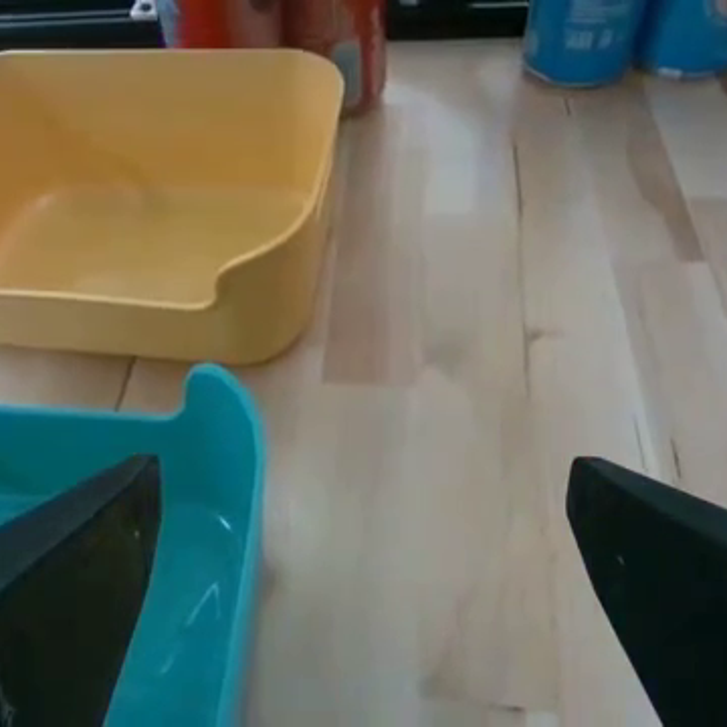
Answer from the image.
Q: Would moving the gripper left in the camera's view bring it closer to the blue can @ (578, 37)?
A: no
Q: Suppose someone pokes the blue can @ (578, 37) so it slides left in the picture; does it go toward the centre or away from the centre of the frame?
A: toward the centre
